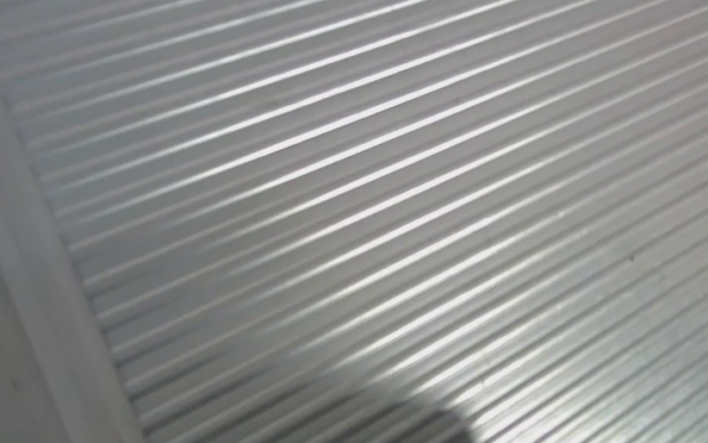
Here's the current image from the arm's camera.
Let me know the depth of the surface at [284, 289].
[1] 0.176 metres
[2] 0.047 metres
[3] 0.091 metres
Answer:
[3]
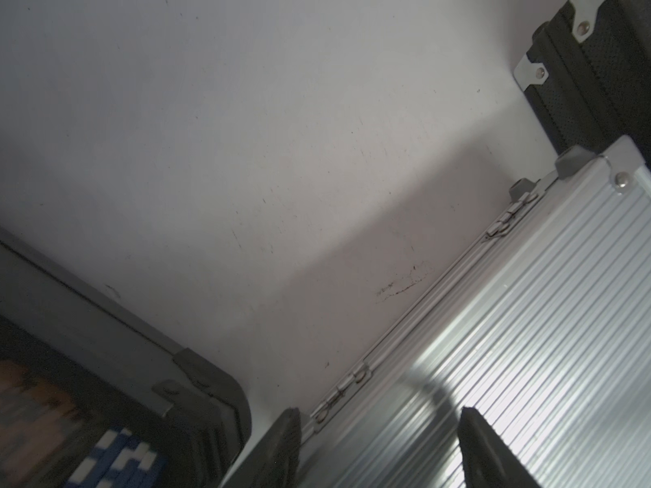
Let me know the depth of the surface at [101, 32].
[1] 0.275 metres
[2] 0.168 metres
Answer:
[2]
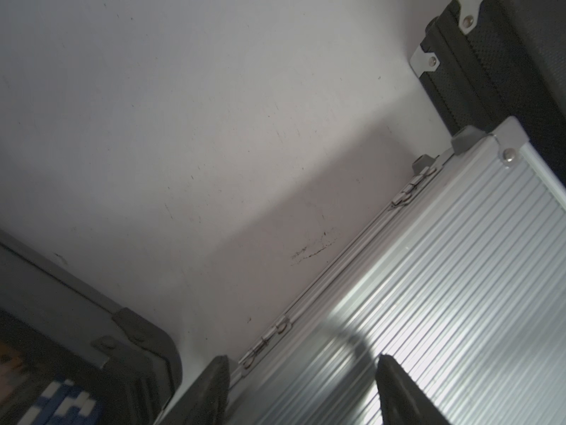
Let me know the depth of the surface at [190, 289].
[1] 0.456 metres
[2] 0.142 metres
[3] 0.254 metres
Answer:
[2]
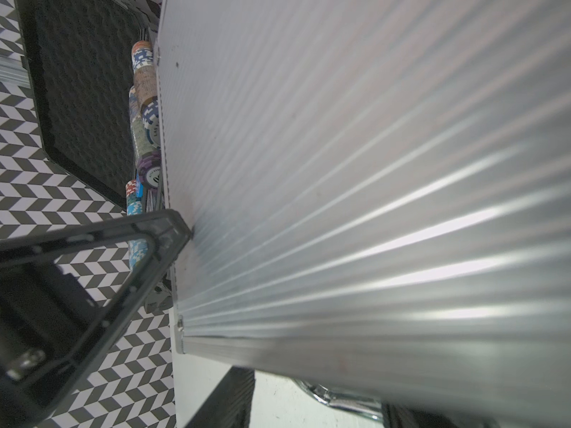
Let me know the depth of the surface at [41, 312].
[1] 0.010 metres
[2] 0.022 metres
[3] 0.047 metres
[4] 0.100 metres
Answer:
[4]
